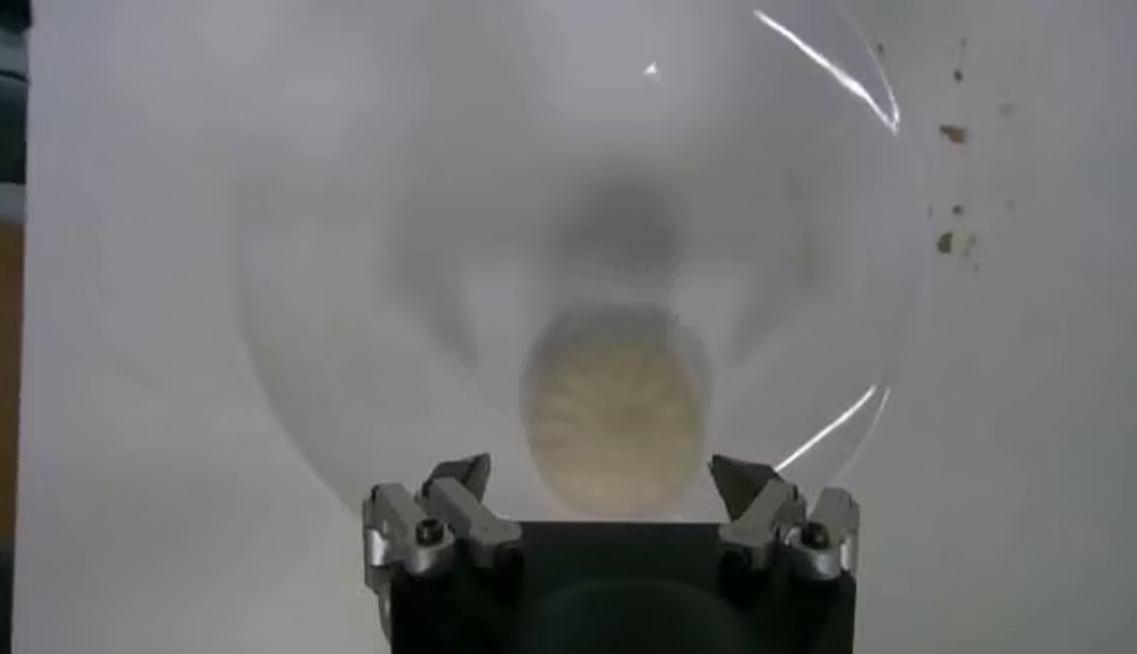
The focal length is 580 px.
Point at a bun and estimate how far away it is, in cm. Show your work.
Pixel: (613, 414)
Edge pixels: (526, 426), (702, 426)
Size in pixels = 702 − 526 = 176 px
Real size ≈ 8.6 cm
Distance = focal length × real size ÷ size in pixels = 580 × 8.6 ÷ 176 = 28.3 cm
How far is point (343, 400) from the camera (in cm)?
27.2
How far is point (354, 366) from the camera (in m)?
0.271
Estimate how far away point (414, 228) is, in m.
0.271
